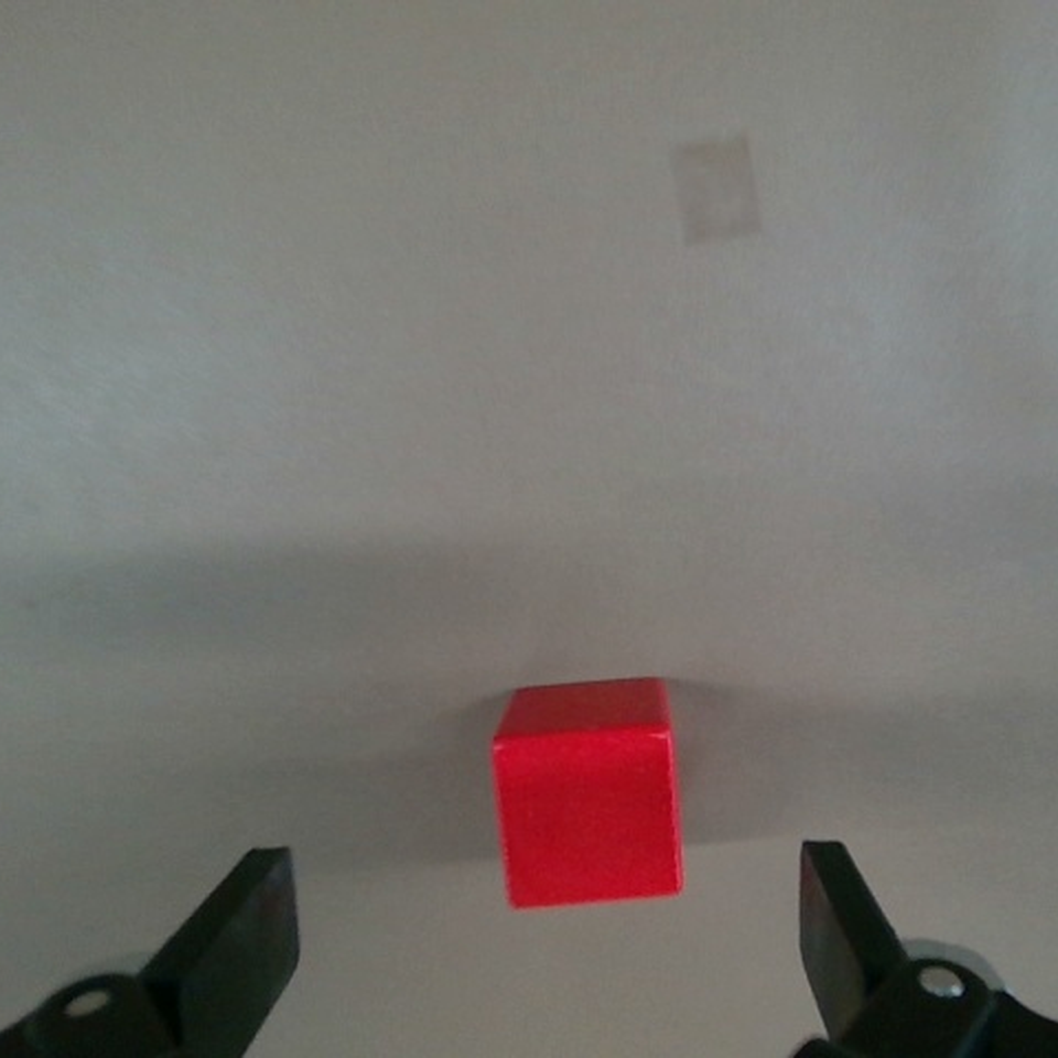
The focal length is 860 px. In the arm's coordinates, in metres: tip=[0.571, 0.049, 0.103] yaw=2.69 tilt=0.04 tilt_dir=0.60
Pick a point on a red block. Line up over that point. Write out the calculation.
Red block: at (587, 792)
Where the gripper would land: (572, 741)
Offset right in the picture: about 0.003 m
Offset up in the picture: about -0.013 m
Picture right, in the arm's axes = (cos(yaw), sin(yaw)) = (cos(2.69), sin(2.69)) = (-0.900, 0.436)
Picture up, in the arm's axes = (-sin(yaw), cos(yaw)) = (-0.436, -0.900)
Move = offset right * picture right + offset up * picture up = 0.003 * (-0.900, 0.436) + (-0.013) * (-0.436, -0.900) = (0.003, 0.013) m
New position = tip + move = (0.571, 0.049) + (0.003, 0.013) = (0.574, 0.062) m
Distance to move = sqrt(0.003^2 + 0.013^2) = 0.013 m
Lined up to begin with (within 0.02 m)? 0.013 < 0.02, so yes
